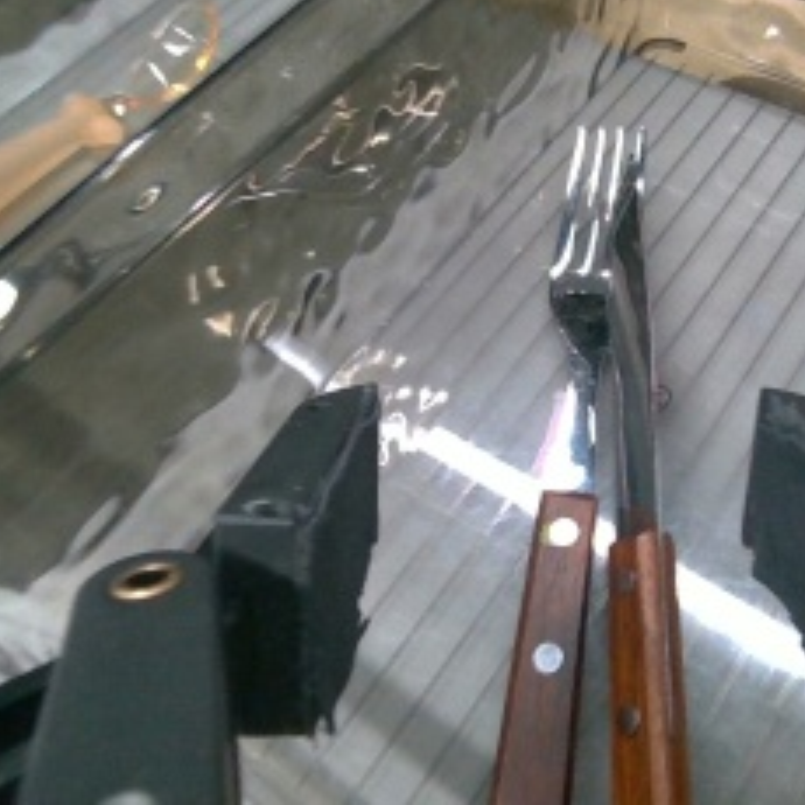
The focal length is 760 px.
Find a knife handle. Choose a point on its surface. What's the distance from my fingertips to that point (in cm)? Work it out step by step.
Where the fingertips would meet: at (549, 429), depth ≈ 11.2 cm
Knife handle: at (537, 722), depth ≈ 14.0 cm
Forward = object depth - fingertip depth = 14.0 - 11.2 = 2.8 cm
Right of the fingertips ≈ 0.0 cm
Down from the fingertips ≈ 5.6 cm
Distance = √(forward² + right² + down²) = √(2.8² + 0.0² + 5.6²) = 6.3 cm
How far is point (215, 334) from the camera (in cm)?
16.4
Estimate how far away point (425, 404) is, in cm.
19.5
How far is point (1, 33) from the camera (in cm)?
27.3
